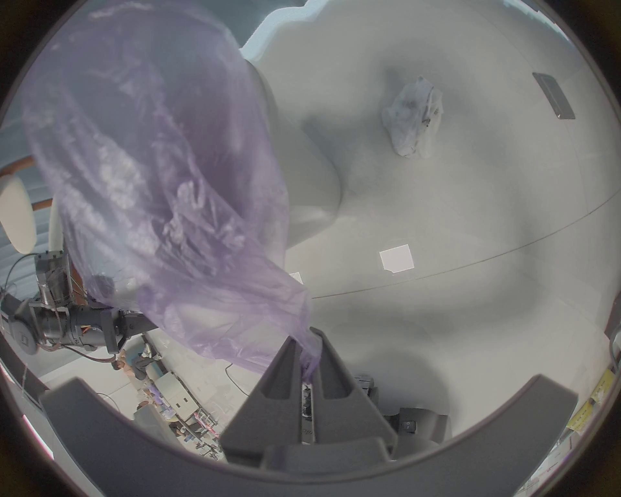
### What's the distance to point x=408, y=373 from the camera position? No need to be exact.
297 mm

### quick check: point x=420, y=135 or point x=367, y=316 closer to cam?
Point x=420, y=135

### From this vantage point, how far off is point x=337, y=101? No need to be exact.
251 mm

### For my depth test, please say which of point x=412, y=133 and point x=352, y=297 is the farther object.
Point x=352, y=297

